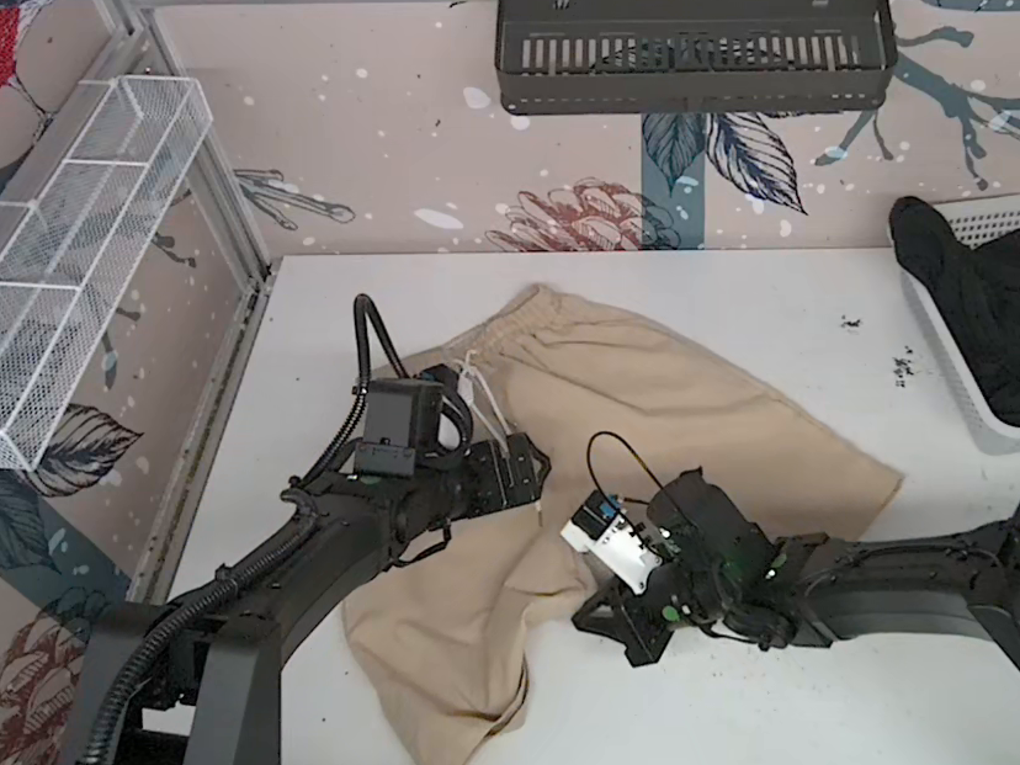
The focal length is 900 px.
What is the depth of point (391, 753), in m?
0.82
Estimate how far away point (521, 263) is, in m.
1.25
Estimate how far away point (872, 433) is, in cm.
104.7
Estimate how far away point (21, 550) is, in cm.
82.0
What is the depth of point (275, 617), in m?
0.49
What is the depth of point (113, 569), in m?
0.96
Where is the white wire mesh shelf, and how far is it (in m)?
(84, 198), 0.859 m
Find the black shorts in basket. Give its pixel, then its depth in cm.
(1015, 304), 110.0 cm
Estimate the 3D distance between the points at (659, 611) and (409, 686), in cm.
25.1
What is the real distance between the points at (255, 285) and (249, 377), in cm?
19.9
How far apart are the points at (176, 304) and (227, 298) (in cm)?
14.4
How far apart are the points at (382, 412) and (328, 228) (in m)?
0.58
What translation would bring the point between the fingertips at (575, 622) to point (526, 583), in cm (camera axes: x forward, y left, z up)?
1.8, 5.0, 3.3
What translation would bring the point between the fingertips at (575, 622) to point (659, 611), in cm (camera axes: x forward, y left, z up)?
-8.2, -7.9, 3.6
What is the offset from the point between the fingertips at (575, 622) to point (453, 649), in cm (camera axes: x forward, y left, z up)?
0.6, 11.9, -2.8
